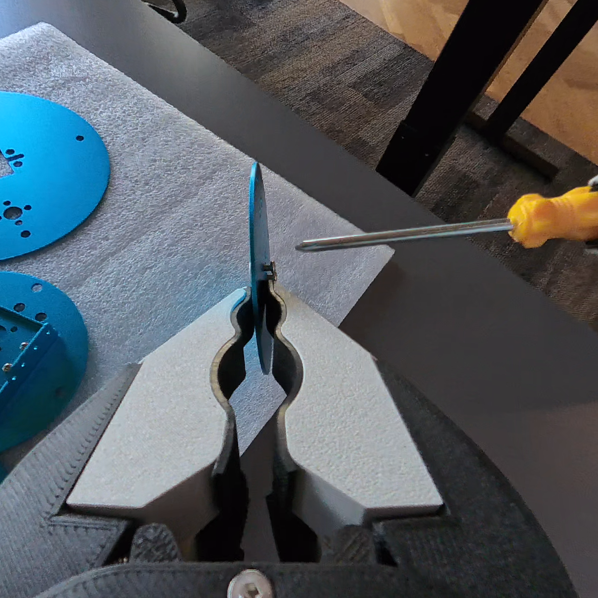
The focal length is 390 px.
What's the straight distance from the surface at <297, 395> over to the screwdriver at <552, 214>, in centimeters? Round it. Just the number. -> 11
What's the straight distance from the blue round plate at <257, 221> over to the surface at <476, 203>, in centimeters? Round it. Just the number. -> 145
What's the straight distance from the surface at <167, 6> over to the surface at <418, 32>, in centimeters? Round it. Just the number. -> 111
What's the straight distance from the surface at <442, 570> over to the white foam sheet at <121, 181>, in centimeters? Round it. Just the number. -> 22
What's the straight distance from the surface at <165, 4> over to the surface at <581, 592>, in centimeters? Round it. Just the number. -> 201
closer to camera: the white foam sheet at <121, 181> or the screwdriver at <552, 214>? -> screwdriver
